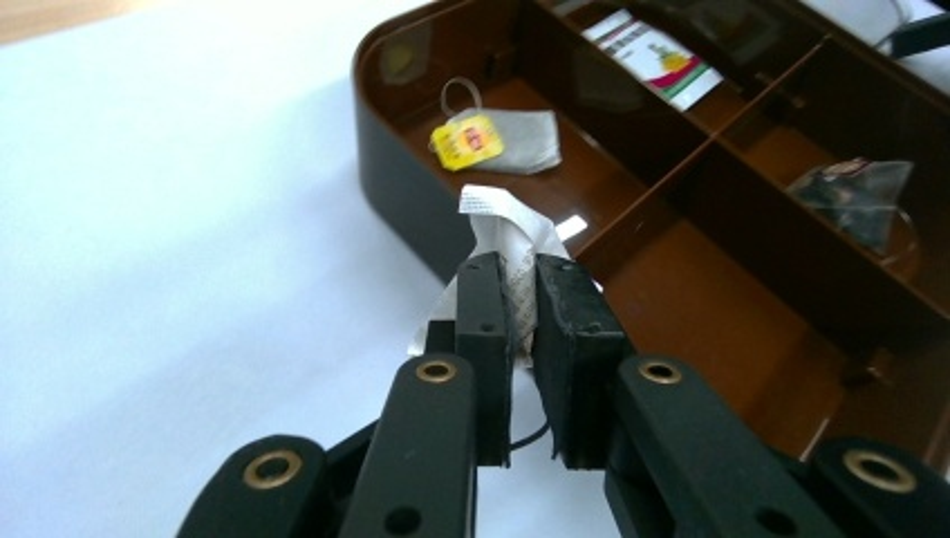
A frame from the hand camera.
Prompt: What's the grasp width for the yellow tag located at (467,140) (inches)?
Response: 1.3 inches

